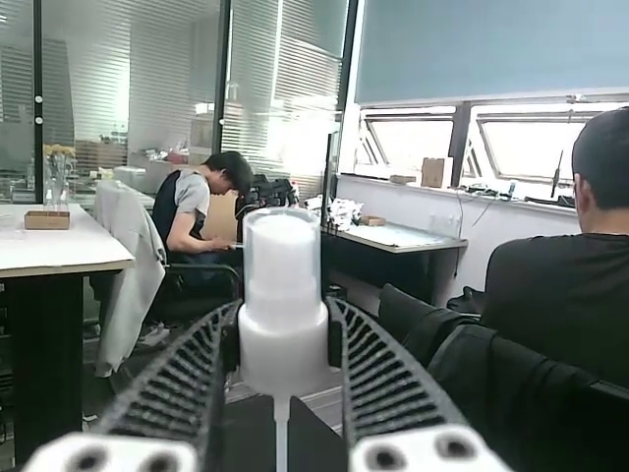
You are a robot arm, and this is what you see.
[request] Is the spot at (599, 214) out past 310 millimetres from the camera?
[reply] yep
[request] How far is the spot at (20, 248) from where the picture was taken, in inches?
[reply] 51.5 inches
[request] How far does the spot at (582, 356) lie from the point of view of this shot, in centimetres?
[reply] 67.4 centimetres
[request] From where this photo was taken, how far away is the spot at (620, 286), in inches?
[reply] 26.4 inches
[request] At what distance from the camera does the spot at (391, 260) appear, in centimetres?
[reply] 253.6 centimetres
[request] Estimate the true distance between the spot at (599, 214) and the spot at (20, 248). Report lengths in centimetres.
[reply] 144.9 centimetres
